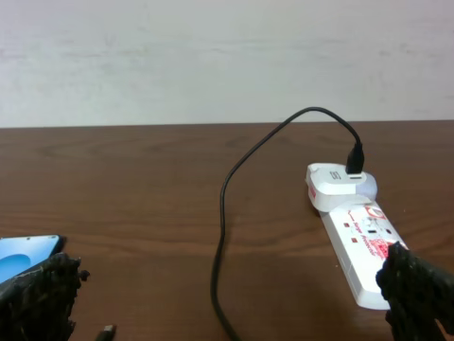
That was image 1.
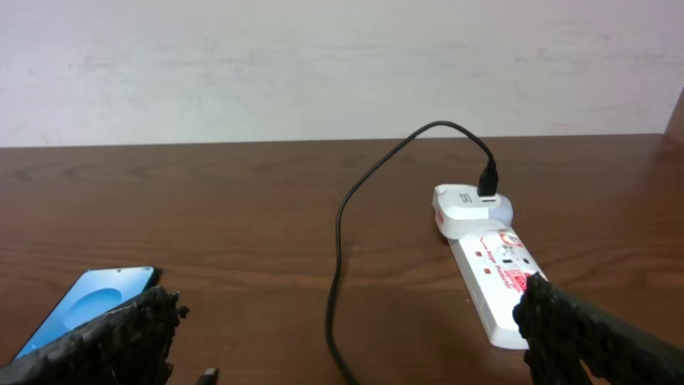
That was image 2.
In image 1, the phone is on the left.
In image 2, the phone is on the left.
